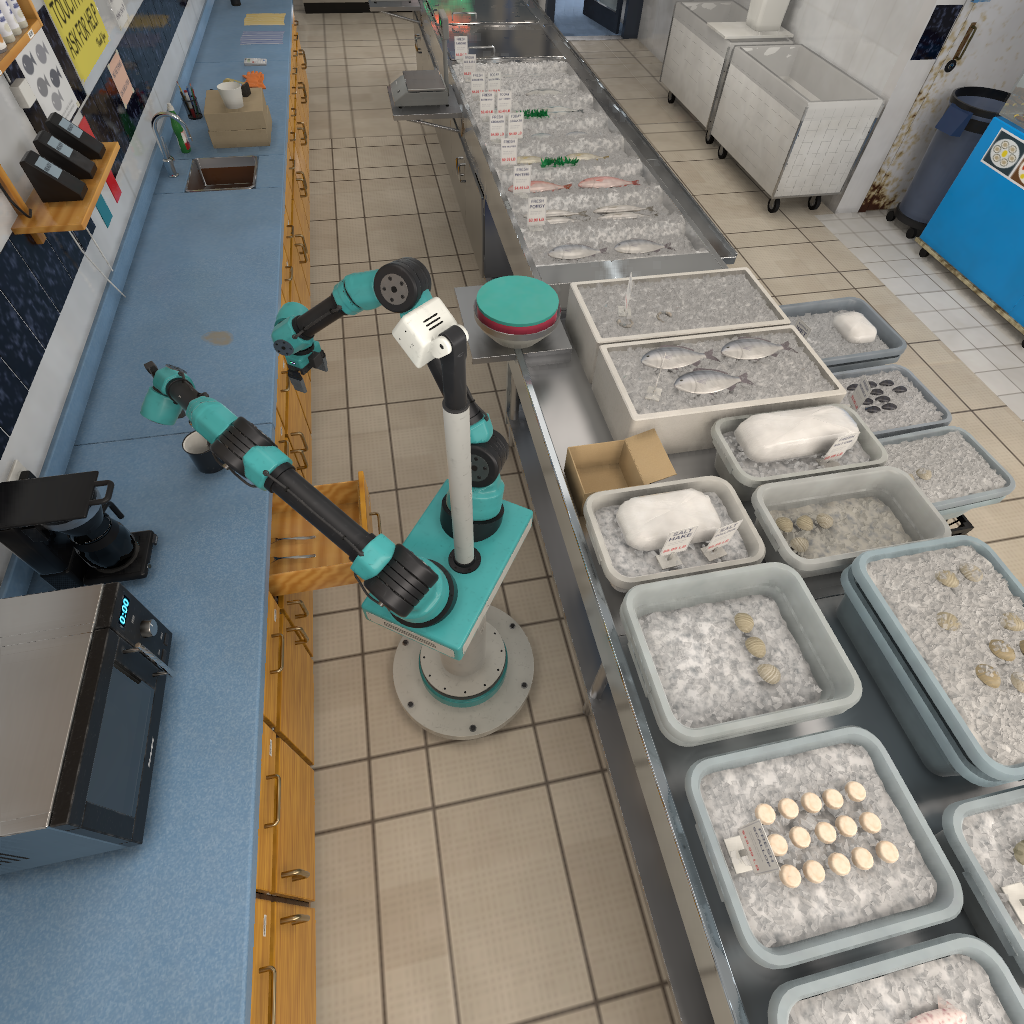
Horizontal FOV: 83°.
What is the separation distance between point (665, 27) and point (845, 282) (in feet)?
14.544

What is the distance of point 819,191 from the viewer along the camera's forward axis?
4.361 m

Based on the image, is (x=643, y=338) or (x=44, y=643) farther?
(x=643, y=338)

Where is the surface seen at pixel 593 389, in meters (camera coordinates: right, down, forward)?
(0.312, -0.470, 2.217)

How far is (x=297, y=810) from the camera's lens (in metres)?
1.661

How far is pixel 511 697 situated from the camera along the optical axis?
2.147 meters

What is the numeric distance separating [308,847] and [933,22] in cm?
550.8

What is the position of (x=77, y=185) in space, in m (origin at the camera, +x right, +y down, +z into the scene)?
(-1.399, -1.051, 1.862)

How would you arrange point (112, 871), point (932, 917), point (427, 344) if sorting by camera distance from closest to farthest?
point (427, 344) → point (932, 917) → point (112, 871)

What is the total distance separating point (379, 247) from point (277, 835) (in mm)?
3706

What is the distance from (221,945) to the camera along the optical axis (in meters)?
1.139

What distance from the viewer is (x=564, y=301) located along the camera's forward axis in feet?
8.045

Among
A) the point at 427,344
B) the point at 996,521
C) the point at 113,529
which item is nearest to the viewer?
the point at 427,344

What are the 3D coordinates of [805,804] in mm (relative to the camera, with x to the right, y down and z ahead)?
(632, 630, 1246)

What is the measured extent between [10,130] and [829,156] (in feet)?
15.458

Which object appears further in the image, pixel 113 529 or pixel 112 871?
pixel 113 529

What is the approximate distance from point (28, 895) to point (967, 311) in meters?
5.225

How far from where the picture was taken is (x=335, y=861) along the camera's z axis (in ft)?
6.100

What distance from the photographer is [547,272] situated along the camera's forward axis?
242.5 centimetres

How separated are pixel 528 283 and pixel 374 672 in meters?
1.625

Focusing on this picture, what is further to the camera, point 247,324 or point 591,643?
point 247,324

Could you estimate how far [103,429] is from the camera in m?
1.934

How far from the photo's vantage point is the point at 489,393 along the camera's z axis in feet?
10.451
